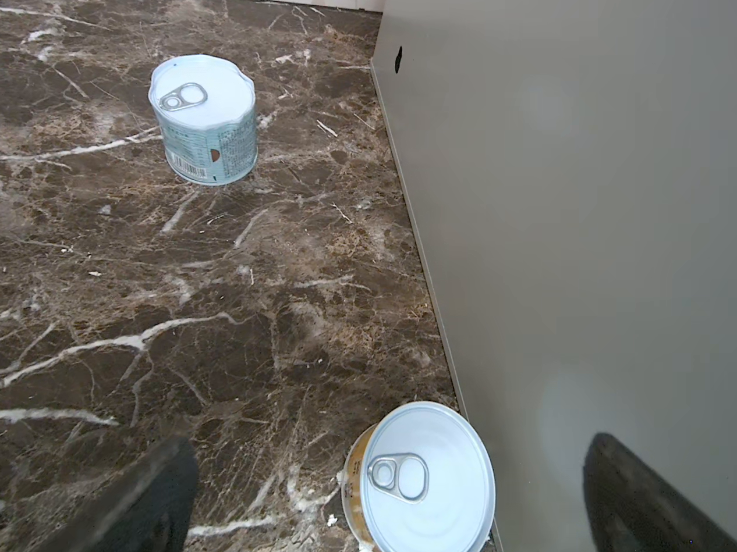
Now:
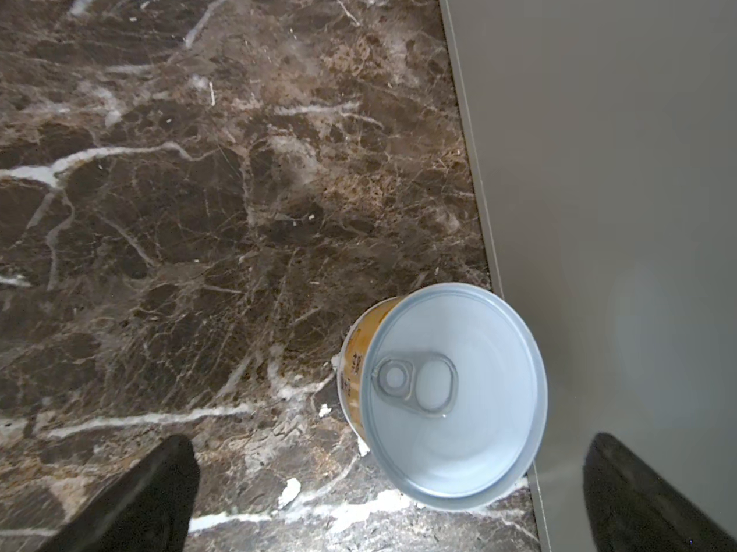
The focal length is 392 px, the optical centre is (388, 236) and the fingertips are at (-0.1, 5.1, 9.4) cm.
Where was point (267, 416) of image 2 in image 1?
[286, 526]
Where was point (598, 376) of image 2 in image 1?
[530, 464]
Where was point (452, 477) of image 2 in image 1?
[431, 551]
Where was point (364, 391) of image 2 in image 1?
[362, 485]
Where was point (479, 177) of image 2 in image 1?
[441, 323]
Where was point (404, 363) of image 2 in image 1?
[390, 462]
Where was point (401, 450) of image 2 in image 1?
[391, 531]
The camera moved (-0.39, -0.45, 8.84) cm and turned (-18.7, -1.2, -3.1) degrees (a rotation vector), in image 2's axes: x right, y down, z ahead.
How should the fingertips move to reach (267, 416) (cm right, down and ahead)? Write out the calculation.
Same point in image 1: (286, 526)
Lens distortion: small, but non-square pixels can throw off triangulation
Estimated depth ≈ 18.4 cm
Right of the camera ≈ -5.7 cm
Down from the camera ≈ 7.9 cm
From the fingertips = (right, down, depth) - fingertips = (-5.7, 7.9, 18.4) - (-0.1, 5.1, 9.4) = (-5.6, 2.8, 9.0) cm
Would the fingertips close on that exact spot? no
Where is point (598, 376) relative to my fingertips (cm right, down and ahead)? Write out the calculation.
Same point in image 1: (530, 464)
Lens distortion: small
Corrected for the turn = (530, 464) rotated by (18.7, 1.2, 3.1) degrees = (514, 323)
Disparity in x = 514 - 598 = -84 px
Pixels from centre = 514 - 388 = 126 px
Depth = (focal length × move right - pixels from centre × move ahead) / disparity = (392 × (-0.39) - 126 × 8.84) / (-84) = (-152.88 - 1113.84) / (-84) = -1266.72 / (-84) = 15.1 cm
Right of the camera ≈ 8.2 cm
Down from the camera ≈ 5.0 cm
From the fingertips = (right, down, depth) - fingertips = (8.2, 5.0, 15.1) - (-0.1, 5.1, 9.4) = (8.3, -0.1, 5.7) cm
Would the fingertips close on that exact spot? no
